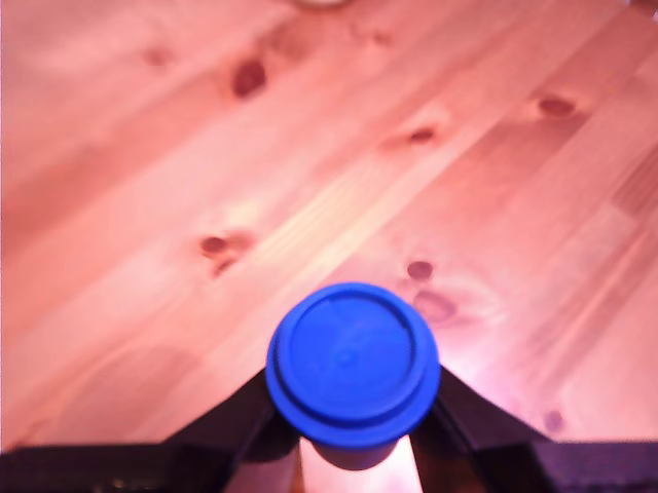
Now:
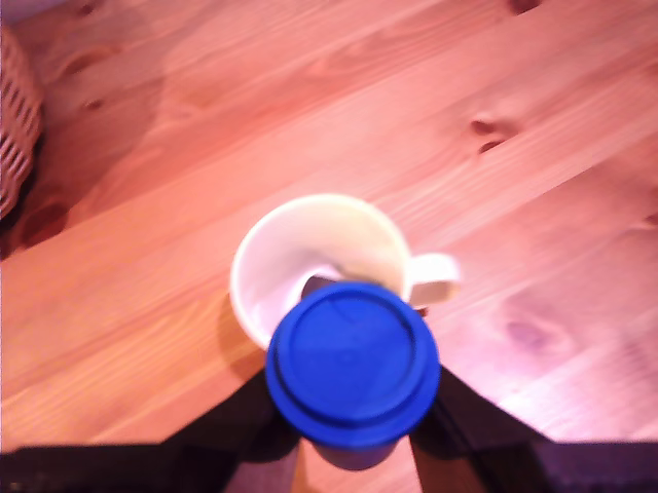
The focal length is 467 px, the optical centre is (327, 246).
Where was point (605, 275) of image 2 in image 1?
hidden
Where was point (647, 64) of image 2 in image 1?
[376, 145]
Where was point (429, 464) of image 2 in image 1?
on the gripper
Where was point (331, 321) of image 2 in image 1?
moved
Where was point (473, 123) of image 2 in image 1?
[205, 243]
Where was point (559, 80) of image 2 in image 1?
[292, 177]
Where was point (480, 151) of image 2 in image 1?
[215, 275]
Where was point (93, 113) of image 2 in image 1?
out of view
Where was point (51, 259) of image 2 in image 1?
out of view
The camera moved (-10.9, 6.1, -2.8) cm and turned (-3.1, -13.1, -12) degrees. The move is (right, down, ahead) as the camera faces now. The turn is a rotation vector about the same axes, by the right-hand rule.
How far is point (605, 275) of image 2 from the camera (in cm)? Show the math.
Same point in image 1: hidden, so can't triangulate
Depth by eye ≈ 28.0 cm
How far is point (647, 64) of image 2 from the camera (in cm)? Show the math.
Same point in image 1: (376, 145)
Lens distortion: small
With the camera's turn undone = (376, 145) rotated by (3.1, 13.1, 12) degrees = (514, 137)
Shift in x = 514 - 647 = -133 px
Pixels from centre = 514 - 327 = 187 px
Depth = (focal length × move right - pixels from centre × move ahead) / shift = (467 × (-10.9) - 187 × (-2.8)) / (-133) = (-5090.3 - (-523.6)) / (-133) = -4566.7 / (-133) = 34.3 cm
